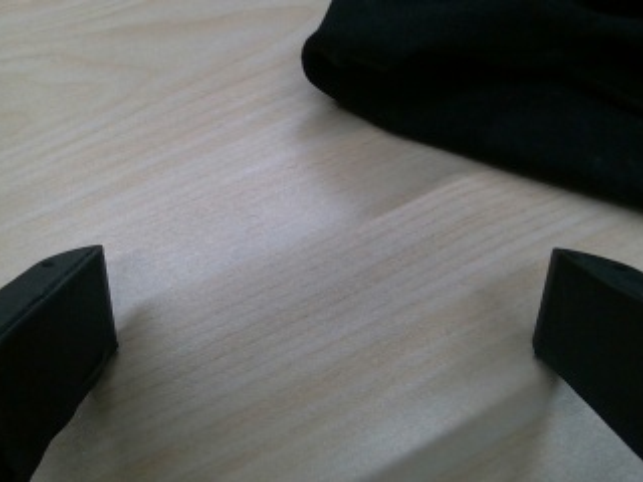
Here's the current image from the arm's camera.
### Next: pixel column 354, row 340 or the cloth seen at column 543, row 91, which is closer to the camera?
pixel column 354, row 340

### Quick one: depth of pixel column 390, row 57? (in cm) Leave out the unit.
11.7

### Which of pixel column 394, row 456 and pixel column 143, row 171 is at the greater distance from the camera?
pixel column 143, row 171

### Please tell me the depth of pixel column 374, row 109 as seen from the camera. (in cm) Leave out the unit.
12.4

